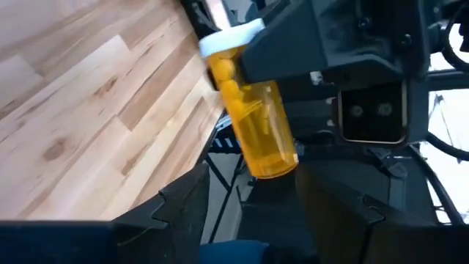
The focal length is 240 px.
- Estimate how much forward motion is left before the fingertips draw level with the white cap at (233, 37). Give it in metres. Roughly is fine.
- 0.02 metres
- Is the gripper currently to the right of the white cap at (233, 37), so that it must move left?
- yes
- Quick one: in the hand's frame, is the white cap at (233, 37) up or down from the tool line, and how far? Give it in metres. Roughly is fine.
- up 0.06 metres
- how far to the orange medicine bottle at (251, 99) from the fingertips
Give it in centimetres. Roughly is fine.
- 4 centimetres
